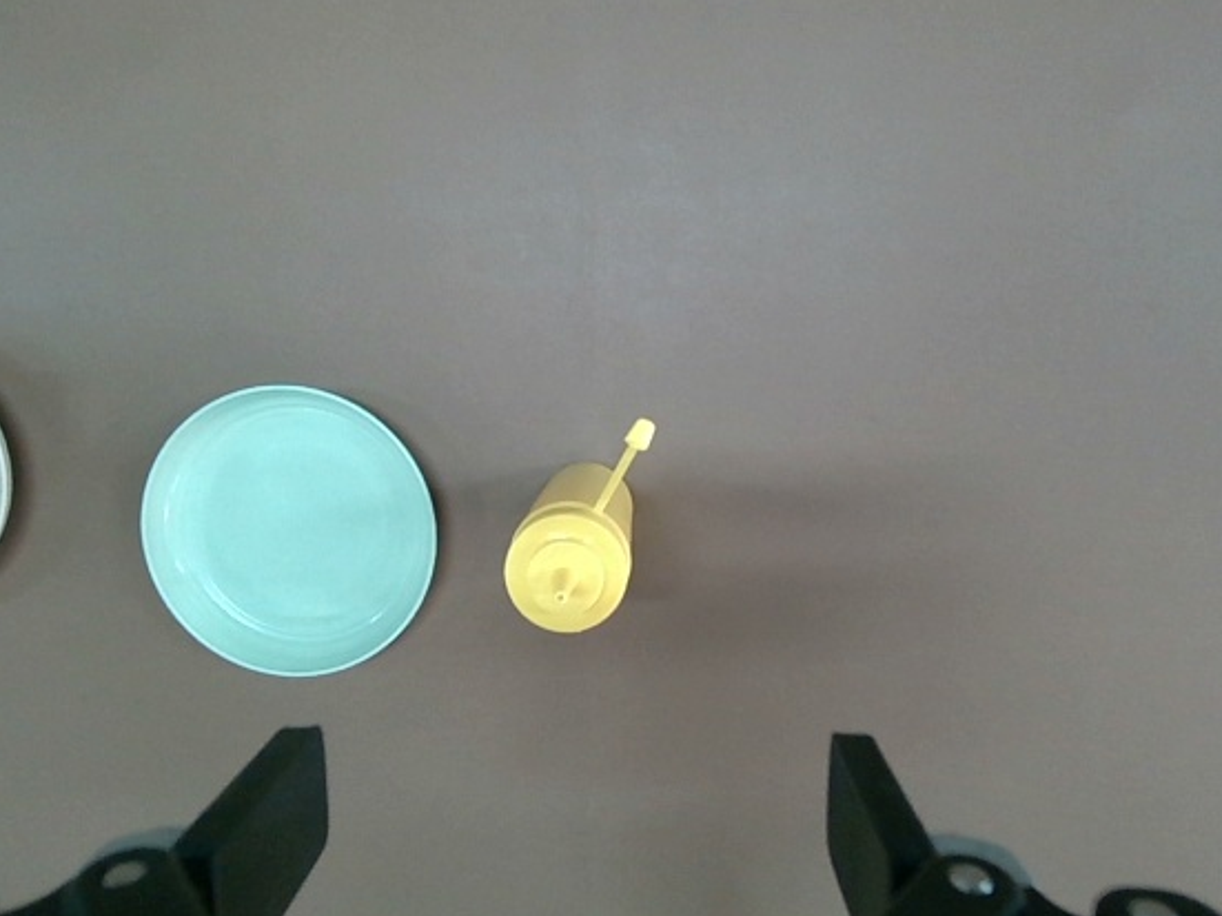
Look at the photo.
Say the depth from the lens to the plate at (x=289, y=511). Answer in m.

about 0.584 meters

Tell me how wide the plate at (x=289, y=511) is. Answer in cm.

about 19.6 centimeters

